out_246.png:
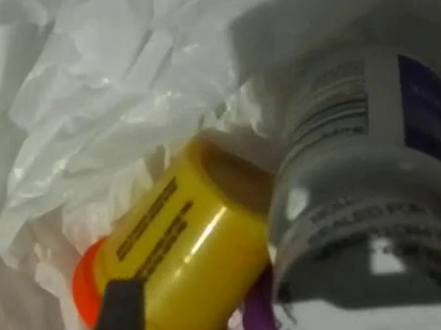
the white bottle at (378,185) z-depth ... 15.7 cm
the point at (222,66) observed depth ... 20.3 cm
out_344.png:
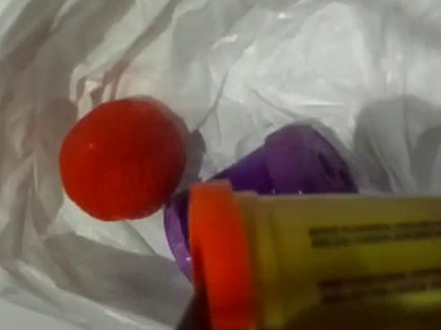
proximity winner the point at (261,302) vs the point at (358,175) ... the point at (261,302)
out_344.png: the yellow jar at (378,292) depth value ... 13.8 cm
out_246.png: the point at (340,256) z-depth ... 14.9 cm
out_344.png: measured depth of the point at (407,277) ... 14.1 cm
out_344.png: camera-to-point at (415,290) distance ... 14.0 cm
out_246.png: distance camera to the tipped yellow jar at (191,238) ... 20.7 cm
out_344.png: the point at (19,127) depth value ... 27.2 cm
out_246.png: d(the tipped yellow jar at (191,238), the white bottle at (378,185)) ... 6.5 cm
